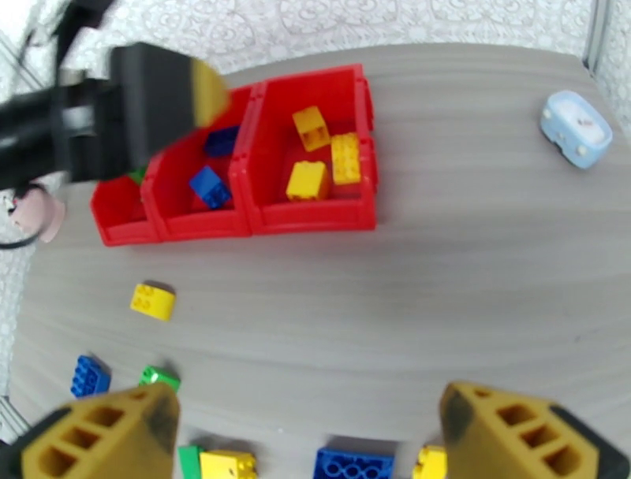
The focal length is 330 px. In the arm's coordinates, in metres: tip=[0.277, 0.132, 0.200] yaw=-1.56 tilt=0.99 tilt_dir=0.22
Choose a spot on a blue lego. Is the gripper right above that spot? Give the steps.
Blue lego: at (334, 465)
Where the gripper would land: (384, 399)
Offset right in the picture ≈ -0.041 m
Offset up in the picture ≈ -0.057 m
Picture right, in the arm's axes = (cos(yaw), sin(yaw)) = (cos(-1.56), sin(-1.56)) = (0.011, -1.000)
Picture up, in the arm's axes = (-sin(yaw), cos(yaw)) = (1.000, 0.011)
Move = offset right · picture right + offset up · picture up = -0.041 · (0.011, -1.000) + (-0.057) · (1.000, 0.011) = (-0.057, 0.040) m
Goal = tip + move = (0.277, 0.132) + (-0.057, 0.040) = (0.220, 0.172) m
Distance to move = √((-0.057)² + 0.040²) = 0.070 m
Lined up (within 0.02 m)? 0.070 ≥ 0.02, so no
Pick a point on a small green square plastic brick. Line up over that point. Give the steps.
Small green square plastic brick: at (152, 373)
Where the gripper would land: (384, 399)
Offset right in the picture ≈ -0.225 m
Offset up in the picture ≈ 0.017 m
Picture right, in the arm's axes = (cos(yaw), sin(yaw)) = (cos(-1.56), sin(-1.56)) = (0.011, -1.000)
Picture up, in the arm's axes = (-sin(yaw), cos(yaw)) = (1.000, 0.011)
Move = offset right · picture right + offset up · picture up = -0.225 · (0.011, -1.000) + 0.017 · (1.000, 0.011) = (0.015, 0.225) m
Goal = tip + move = (0.277, 0.132) + (0.015, 0.225) = (0.292, 0.357) m
Distance to move = √(0.015² + 0.225²) = 0.225 m
Lined up already (within 0.02 m)? 0.225 ≥ 0.02, so no
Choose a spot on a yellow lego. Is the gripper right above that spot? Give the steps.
Yellow lego: at (310, 124)
Where the gripper would land: (384, 399)
Offset right in the picture ≈ -0.049 m
Offset up in the picture ≈ 0.285 m
Picture right, in the arm's axes = (cos(yaw), sin(yaw)) = (cos(-1.56), sin(-1.56)) = (0.011, -1.000)
Picture up, in the arm's axes = (-sin(yaw), cos(yaw)) = (1.000, 0.011)
Move = offset right · picture right + offset up · picture up = -0.049 · (0.011, -1.000) + 0.285 · (1.000, 0.011) = (0.284, 0.052) m
Goal = tip + move = (0.277, 0.132) + (0.284, 0.052) = (0.561, 0.184) m
Distance to move = √(0.284² + 0.052²) = 0.289 m
Lined up (within 0.02 m)? 0.289 ≥ 0.02, so no
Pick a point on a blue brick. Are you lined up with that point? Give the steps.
Blue brick: at (91, 380)
Where the gripper would land: (384, 399)
Offset right in the picture ≈ -0.352 m
Offset up in the picture ≈ -0.006 m (measured in the arm's xy plane; from this camera angle, the point appears above the landing spot)
Picture right, in the arm's axes = (cos(yaw), sin(yaw)) = (cos(-1.56), sin(-1.56)) = (0.011, -1.000)
Picture up, in the arm's axes = (-sin(yaw), cos(yaw)) = (1.000, 0.011)
Move = offset right · picture right + offset up · picture up = -0.352 · (0.011, -1.000) + (-0.006) · (1.000, 0.011) = (-0.010, 0.352) m
Goal = tip + move = (0.277, 0.132) + (-0.010, 0.352) = (0.267, 0.484) m
Distance to move = √((-0.010)² + 0.352²) = 0.352 m
Lined up (within 0.02 m)? 0.352 ≥ 0.02, so no
